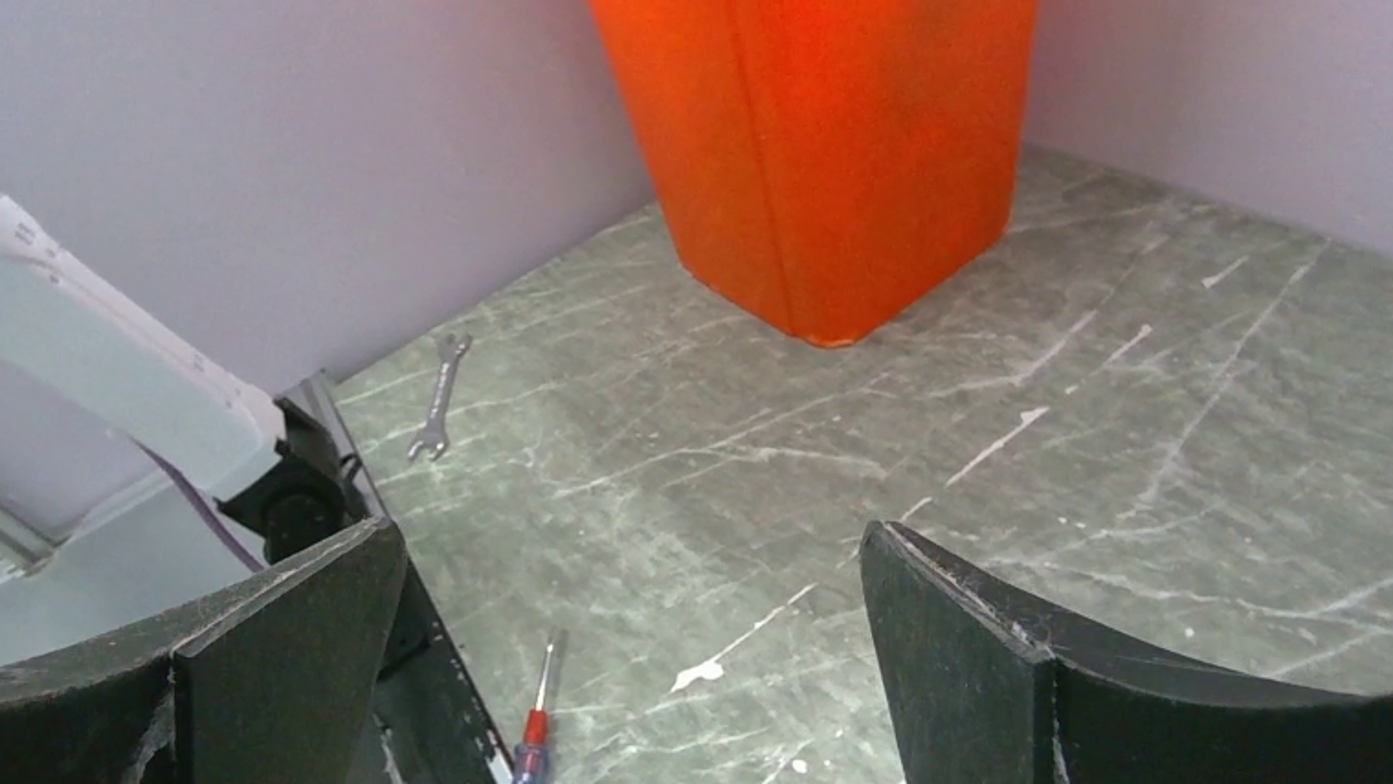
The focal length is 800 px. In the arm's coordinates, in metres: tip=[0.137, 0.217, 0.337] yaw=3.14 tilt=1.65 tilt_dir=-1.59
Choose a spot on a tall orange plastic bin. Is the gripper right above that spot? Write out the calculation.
Tall orange plastic bin: at (823, 111)
Going straight down, the gripper lands: below the picture
Error right in the picture ≈ 0.078 m
Error up in the picture ≈ 0.418 m
Picture right, in the arm's axes = (cos(yaw), sin(yaw)) = (cos(3.14), sin(3.14)) = (-1.000, 0.002)
Picture up, in the arm's axes = (-sin(yaw), cos(yaw)) = (-0.002, -1.000)
Move = error right · picture right + error up · picture up = 0.078 · (-1.000, 0.002) + 0.418 · (-0.002, -1.000) = (-0.079, -0.418) m
New position = tip + move = (0.137, 0.217) + (-0.079, -0.418) = (0.058, -0.201) m
Length of the move = √((-0.079)² + (-0.418)²) = 0.425 m
Lined up (within 0.02 m)? 0.425 ≥ 0.02, so no
